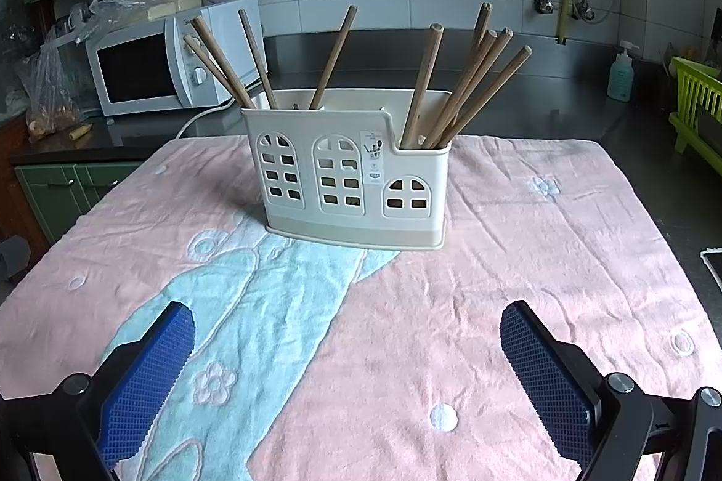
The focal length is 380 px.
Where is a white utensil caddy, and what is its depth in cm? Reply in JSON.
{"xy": [337, 178], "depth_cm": 34.8}
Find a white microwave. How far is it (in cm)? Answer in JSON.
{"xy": [145, 67], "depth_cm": 83.6}
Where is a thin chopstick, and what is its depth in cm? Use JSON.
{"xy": [316, 100], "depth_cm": 35.0}
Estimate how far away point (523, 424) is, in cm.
20.4
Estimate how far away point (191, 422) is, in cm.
22.7
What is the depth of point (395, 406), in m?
0.233
